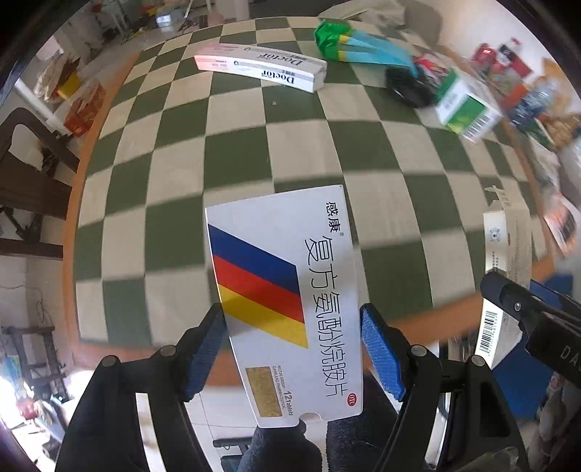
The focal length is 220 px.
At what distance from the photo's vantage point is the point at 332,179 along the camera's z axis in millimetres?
243

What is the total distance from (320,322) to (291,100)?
11.67 inches

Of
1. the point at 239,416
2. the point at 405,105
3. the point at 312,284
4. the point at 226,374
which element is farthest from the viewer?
the point at 239,416

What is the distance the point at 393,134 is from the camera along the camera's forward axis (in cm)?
26.4

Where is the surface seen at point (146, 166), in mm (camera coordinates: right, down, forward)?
(-199, -110, 242)

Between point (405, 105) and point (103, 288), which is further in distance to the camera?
point (405, 105)

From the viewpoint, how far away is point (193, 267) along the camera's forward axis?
0.22m

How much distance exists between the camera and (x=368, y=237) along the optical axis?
23.1 cm

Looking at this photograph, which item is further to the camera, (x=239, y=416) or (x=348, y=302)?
(x=239, y=416)

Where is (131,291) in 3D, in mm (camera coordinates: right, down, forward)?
(-190, 52, 209)

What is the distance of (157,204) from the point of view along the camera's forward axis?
231 mm

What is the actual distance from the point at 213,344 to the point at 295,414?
0.242 ft

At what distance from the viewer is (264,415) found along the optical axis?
0.361 ft

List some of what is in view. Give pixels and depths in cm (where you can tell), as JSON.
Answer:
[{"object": "black lid", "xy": [407, 87]}, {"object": "green-white box", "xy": [465, 109]}, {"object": "brown chair", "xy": [25, 171]}, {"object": "green-and-white checkered table", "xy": [236, 153], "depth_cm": 24.7}, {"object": "green-blue wrapper", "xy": [349, 45]}]

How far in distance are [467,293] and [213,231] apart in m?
0.30

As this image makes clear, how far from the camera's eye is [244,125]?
0.26 m

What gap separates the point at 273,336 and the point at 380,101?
1.177 ft

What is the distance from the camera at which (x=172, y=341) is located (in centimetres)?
20.0
